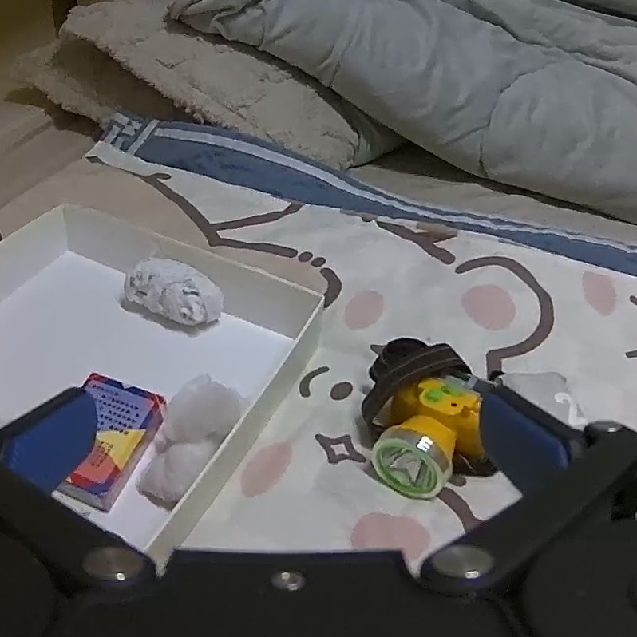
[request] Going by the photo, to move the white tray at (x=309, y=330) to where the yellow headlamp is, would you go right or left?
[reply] Right.
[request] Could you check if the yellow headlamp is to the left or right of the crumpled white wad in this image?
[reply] Right.
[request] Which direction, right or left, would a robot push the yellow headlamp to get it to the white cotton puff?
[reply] Left.
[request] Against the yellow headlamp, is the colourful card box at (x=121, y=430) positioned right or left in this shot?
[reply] Left.
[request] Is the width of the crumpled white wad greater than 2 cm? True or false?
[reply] True.
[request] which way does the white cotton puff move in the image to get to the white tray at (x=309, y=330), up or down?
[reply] Up.
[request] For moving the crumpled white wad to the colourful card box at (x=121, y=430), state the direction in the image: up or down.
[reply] Down.
